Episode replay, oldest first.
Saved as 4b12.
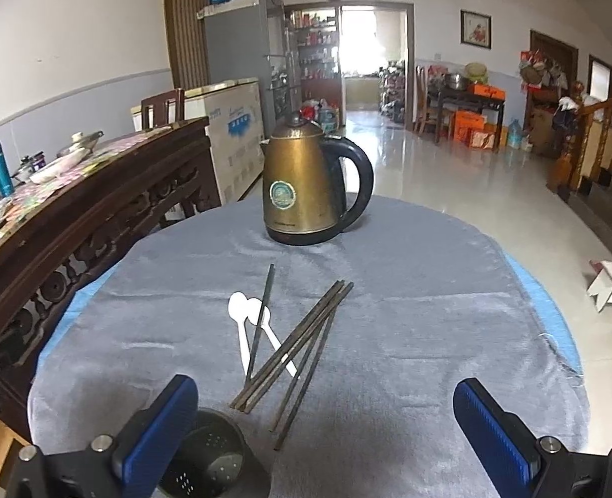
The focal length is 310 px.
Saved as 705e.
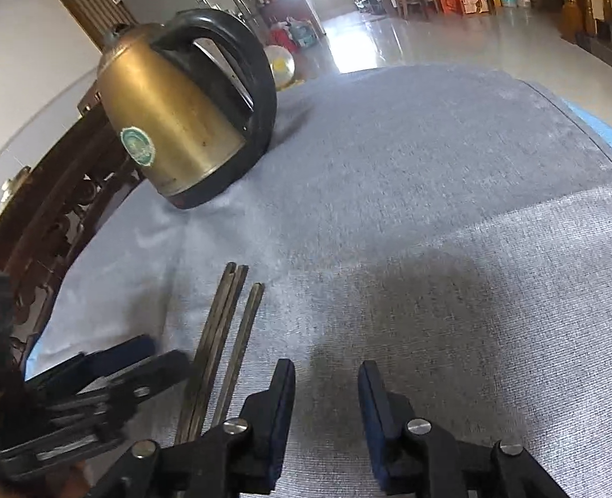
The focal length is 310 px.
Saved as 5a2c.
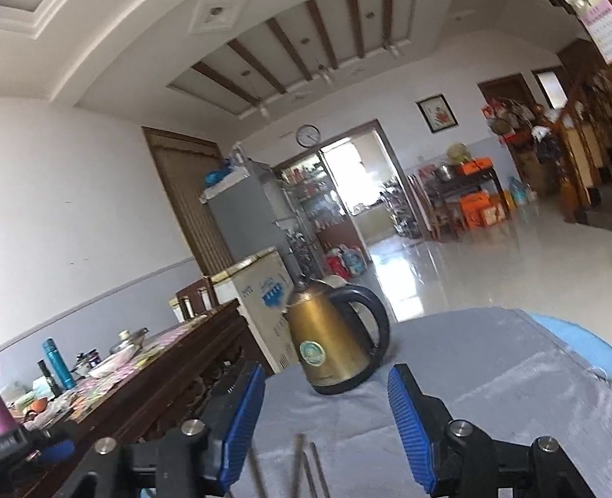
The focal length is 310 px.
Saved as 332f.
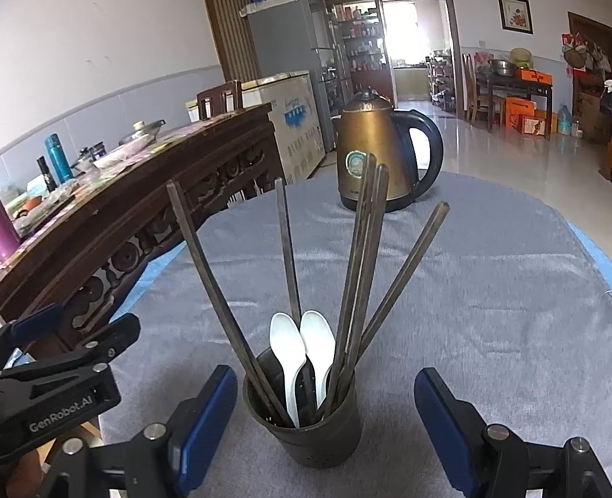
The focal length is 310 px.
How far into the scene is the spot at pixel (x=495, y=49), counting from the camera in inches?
117.6

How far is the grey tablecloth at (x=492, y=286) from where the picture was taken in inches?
13.8

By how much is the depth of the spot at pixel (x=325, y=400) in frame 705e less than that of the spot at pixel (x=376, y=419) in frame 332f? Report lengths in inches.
4.3

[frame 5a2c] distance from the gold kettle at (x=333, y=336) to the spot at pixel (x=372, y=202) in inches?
178.1

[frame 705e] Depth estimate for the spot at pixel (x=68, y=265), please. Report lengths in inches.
19.5

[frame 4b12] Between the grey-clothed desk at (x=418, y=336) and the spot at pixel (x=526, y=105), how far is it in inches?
195.9

